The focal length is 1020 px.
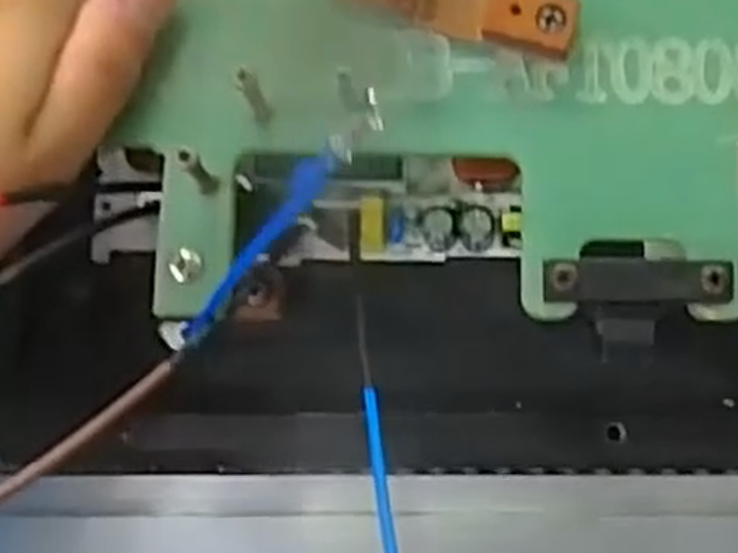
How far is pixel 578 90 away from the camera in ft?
0.816

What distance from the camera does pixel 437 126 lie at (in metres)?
0.252

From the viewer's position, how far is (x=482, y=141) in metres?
0.251

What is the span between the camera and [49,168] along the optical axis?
0.247m

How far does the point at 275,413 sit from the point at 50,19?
0.120 m

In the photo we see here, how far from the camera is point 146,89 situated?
0.856 feet

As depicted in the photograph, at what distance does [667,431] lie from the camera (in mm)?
286

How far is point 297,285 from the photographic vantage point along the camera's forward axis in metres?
0.301

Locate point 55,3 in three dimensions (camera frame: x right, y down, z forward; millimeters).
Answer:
(-69, -62, 249)

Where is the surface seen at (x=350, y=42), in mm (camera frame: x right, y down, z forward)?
(-3, -58, 259)

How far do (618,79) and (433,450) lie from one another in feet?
0.391

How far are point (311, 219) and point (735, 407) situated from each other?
0.435 ft

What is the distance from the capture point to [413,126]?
253mm

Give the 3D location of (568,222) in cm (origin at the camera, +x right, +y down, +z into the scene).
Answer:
(4.9, -1.3, 24.4)

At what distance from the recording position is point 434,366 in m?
0.299

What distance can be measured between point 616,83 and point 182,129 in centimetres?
10.6
